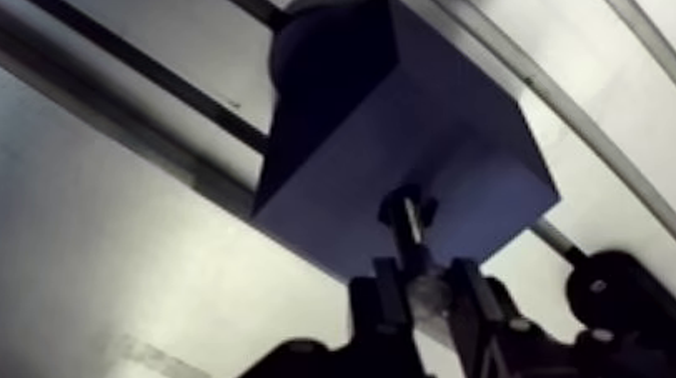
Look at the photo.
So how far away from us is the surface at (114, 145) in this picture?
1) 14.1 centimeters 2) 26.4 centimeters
2
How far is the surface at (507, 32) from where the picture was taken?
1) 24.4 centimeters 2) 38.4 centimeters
1
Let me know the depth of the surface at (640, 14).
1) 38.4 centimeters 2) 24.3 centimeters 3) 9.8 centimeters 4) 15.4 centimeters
2
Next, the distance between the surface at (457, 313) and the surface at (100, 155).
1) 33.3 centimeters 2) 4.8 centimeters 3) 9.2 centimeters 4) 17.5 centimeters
4
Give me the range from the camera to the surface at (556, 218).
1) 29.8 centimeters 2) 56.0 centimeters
1
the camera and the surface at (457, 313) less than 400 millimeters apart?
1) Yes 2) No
1
